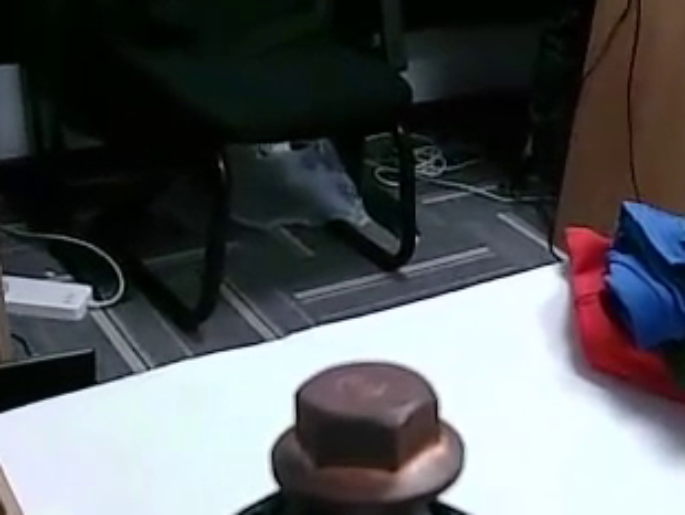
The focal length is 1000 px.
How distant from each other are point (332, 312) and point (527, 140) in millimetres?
1132

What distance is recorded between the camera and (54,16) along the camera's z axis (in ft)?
6.710

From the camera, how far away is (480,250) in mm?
2368

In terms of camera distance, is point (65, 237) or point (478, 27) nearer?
point (65, 237)

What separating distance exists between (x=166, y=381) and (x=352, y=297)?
1.656 metres

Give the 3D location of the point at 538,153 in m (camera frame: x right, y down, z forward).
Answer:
(0.564, -0.299, 2.877)

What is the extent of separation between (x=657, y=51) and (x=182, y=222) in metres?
1.113

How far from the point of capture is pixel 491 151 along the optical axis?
3002mm

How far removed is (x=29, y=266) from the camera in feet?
6.885

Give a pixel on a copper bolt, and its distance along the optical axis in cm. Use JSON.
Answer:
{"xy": [363, 454], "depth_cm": 11.7}

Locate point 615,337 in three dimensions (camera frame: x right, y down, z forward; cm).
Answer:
(13.7, 4.0, 49.2)

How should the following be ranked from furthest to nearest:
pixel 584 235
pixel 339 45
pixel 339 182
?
1. pixel 339 182
2. pixel 339 45
3. pixel 584 235

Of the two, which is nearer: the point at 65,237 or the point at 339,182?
the point at 65,237

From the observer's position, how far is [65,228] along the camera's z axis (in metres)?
2.253

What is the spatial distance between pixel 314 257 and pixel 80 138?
596mm

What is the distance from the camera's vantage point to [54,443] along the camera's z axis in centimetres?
41.9

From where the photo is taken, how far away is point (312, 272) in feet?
7.224

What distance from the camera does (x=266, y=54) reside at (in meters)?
2.095
